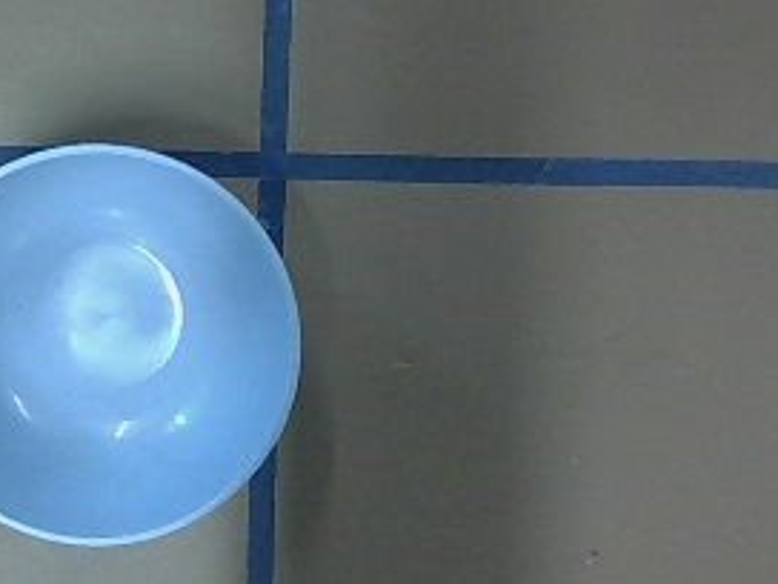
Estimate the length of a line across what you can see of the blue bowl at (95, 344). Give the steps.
True size ≈ 13.6 cm
Edge pixels: (97, 144), (97, 545)
Size in the image = 545 - 144 = 401 px
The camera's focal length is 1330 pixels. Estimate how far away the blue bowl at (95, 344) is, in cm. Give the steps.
Distance from the camera = focal length × true size / size in the image = 1330 × 13.6 / 401 = 45.1 cm
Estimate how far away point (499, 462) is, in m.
0.503
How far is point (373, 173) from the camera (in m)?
0.492
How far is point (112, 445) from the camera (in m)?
0.489
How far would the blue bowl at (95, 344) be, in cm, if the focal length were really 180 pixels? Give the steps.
Distance from the camera = focal length × true size / size in the image = 180 × 13.6 / 401 = 6.1 cm
